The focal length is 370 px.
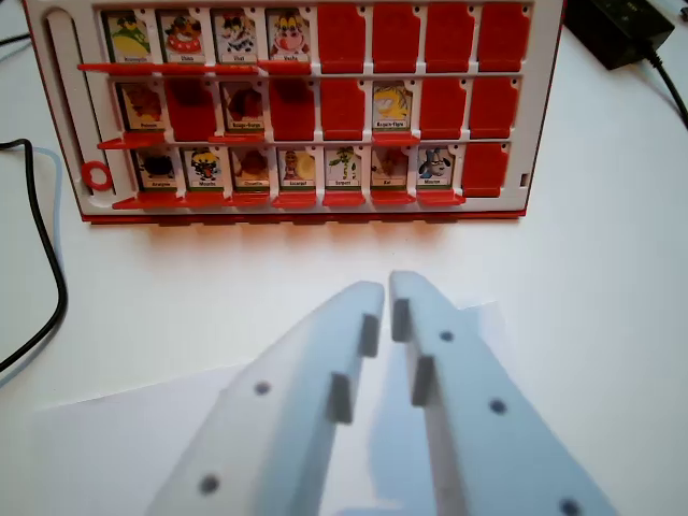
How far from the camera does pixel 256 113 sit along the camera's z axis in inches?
9.19

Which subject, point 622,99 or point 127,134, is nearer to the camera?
point 127,134

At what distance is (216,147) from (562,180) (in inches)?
9.98

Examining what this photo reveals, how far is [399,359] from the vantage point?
0.227 meters

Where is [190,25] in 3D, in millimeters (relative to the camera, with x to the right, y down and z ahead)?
(-89, -126, 212)

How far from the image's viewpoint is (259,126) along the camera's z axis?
237 millimetres

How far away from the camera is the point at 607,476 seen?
0.201 meters

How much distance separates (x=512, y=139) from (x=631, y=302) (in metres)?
0.134

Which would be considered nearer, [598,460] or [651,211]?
[598,460]

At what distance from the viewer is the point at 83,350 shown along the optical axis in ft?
0.752

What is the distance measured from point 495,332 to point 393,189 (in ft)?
0.378

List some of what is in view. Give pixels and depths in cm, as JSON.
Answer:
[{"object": "white table", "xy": [602, 269], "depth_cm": 25.5}, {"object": "red game board", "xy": [290, 108], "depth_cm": 23.1}]

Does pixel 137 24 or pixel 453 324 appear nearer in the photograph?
pixel 453 324

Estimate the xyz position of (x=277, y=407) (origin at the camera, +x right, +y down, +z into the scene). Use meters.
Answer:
(-0.012, 0.027, 0.063)

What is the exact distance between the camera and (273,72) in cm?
21.9

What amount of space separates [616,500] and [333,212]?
0.760ft

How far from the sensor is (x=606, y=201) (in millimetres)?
278

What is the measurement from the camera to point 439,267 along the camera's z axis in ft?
0.838
